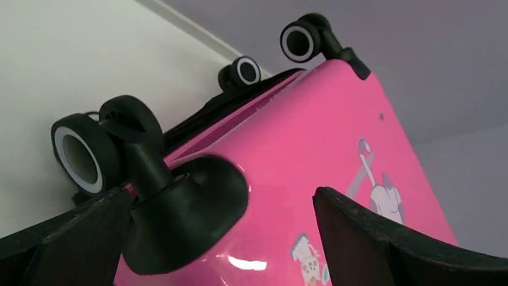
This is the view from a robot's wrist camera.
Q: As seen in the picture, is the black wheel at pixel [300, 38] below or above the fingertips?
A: Above
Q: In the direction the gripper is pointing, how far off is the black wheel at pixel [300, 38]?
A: About 12.4 in
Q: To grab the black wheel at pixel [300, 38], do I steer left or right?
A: Right
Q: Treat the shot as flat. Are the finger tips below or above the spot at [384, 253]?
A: Above
